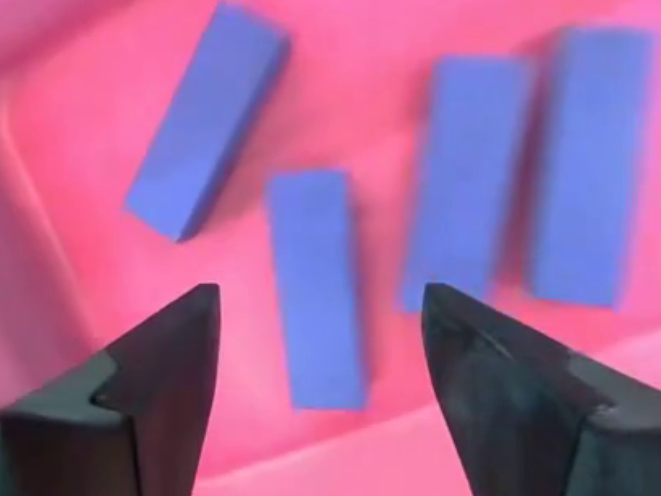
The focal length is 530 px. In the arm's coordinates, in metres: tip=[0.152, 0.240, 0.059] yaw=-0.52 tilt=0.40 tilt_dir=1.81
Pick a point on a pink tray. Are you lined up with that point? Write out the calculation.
Pink tray: at (36, 17)
Going straight down, the gripper lands at: (364, 267)
Offset right in the picture: about -0.102 m
Offset up in the picture: about 0.080 m
Picture right, in the arm's axes = (cos(yaw), sin(yaw)) = (cos(-0.52), sin(-0.52)) = (0.868, -0.497)
Picture up, in the arm's axes = (-sin(yaw), cos(yaw)) = (0.497, 0.868)
Move = offset right * picture right + offset up * picture up = -0.102 * (0.868, -0.497) + 0.080 * (0.497, 0.868) = (-0.049, 0.120) m
Goal = tip + move = (0.152, 0.240) + (-0.049, 0.120) = (0.103, 0.360) m
Length of the move = sqrt((-0.049)^2 + 0.120^2) = 0.130 m
Lined up (within 0.02 m)? 0.130 >= 0.02, so no
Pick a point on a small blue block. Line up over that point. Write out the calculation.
Small blue block: at (605, 60)
Going straight down, the gripper lands at: (364, 267)
Offset right in the picture: about 0.063 m
Offset up in the picture: about 0.059 m
Picture right, in the arm's axes = (cos(yaw), sin(yaw)) = (cos(-0.52), sin(-0.52)) = (0.868, -0.497)
Picture up, in the arm's axes = (-sin(yaw), cos(yaw)) = (0.497, 0.868)
Move = offset right * picture right + offset up * picture up = 0.063 * (0.868, -0.497) + 0.059 * (0.497, 0.868) = (0.084, 0.020) m
Goal = tip + move = (0.152, 0.240) + (0.084, 0.020) = (0.236, 0.260) m
Length of the move = sqrt(0.084^2 + 0.020^2) = 0.086 m
Lined up before moving (within 0.02 m)? 0.086 >= 0.02, so no
